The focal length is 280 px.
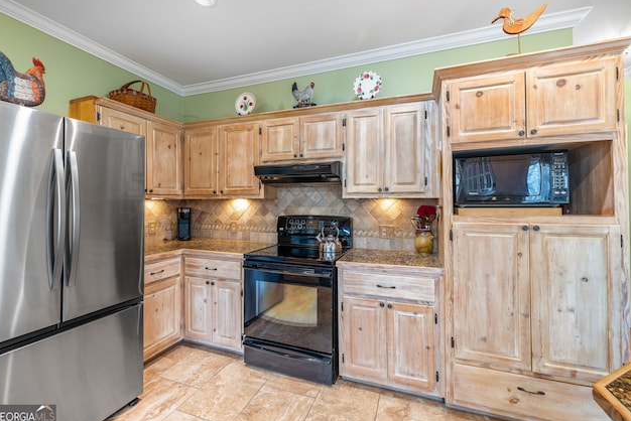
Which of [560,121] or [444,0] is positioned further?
[444,0]

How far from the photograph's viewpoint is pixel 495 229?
1.79 metres

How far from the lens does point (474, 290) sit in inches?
72.1

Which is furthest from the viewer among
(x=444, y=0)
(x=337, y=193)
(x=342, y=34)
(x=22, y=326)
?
(x=337, y=193)

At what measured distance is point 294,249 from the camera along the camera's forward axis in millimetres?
2739

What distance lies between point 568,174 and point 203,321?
3109 millimetres

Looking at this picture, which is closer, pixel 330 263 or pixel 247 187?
pixel 330 263

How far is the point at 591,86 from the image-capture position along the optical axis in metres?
1.61

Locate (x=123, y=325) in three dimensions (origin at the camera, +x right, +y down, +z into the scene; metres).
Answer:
(-1.28, 0.77, 1.87)

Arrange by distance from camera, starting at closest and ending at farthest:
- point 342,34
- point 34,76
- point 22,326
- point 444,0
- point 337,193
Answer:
point 22,326, point 34,76, point 444,0, point 342,34, point 337,193

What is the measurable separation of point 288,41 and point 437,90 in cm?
138

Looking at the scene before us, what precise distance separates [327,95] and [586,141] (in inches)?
82.4

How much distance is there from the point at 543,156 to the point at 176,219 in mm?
3647

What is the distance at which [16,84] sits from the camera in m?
1.56

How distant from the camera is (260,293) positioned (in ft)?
7.96

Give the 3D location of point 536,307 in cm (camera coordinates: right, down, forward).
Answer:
(134, 59, 171)

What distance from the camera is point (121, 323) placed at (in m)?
1.85

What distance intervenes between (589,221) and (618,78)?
81cm

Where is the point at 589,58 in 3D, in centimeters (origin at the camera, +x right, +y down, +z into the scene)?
(157, -87, 162)

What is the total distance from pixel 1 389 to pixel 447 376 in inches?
96.7

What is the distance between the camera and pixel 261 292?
95.4 inches

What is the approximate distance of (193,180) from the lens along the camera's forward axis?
10.3 feet

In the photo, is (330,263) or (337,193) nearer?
(330,263)
